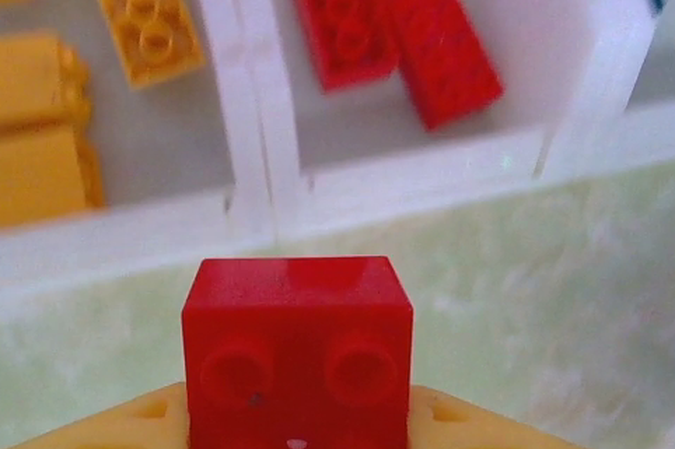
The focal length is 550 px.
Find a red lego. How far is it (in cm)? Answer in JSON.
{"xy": [297, 343], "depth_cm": 7.3}
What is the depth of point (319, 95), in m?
0.245
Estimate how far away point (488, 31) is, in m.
0.242
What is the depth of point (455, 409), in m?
0.080
